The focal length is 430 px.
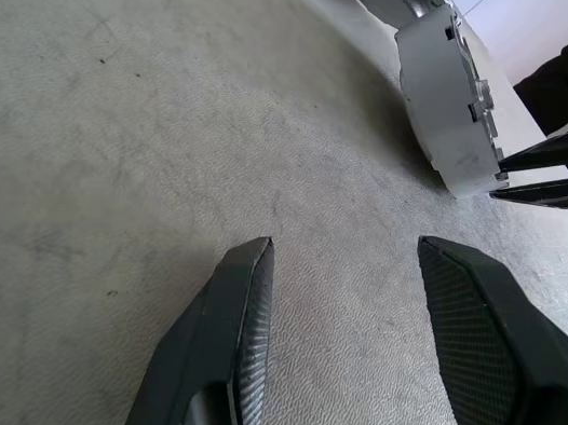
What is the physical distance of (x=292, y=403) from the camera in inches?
3.94

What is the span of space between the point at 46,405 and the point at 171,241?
0.042m

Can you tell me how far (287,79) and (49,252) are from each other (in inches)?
4.82

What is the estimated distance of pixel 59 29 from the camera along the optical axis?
0.364 ft

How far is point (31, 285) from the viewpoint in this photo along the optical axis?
0.257 feet

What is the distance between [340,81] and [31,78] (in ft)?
0.464

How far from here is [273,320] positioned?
109 mm

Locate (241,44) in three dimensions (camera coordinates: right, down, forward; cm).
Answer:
(-1.6, -6.5, 16.4)

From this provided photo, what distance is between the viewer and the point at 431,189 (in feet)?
0.692

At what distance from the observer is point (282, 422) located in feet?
0.315

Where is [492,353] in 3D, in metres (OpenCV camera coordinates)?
(0.033, 0.022, 0.065)

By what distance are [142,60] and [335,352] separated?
0.329 feet

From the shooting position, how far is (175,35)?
0.461 ft

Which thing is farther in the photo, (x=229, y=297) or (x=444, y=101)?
(x=444, y=101)

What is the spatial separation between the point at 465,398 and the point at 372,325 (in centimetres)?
5.4

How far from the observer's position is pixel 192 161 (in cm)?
11.8

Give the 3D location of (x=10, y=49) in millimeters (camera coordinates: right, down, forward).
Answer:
(-63, -38, 99)

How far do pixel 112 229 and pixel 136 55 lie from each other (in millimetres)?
58

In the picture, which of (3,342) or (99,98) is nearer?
(3,342)

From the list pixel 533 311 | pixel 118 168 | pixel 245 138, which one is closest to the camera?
pixel 533 311

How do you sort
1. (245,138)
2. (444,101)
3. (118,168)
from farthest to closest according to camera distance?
(444,101) → (245,138) → (118,168)

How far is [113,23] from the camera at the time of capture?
0.410 ft

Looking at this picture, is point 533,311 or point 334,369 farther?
point 334,369
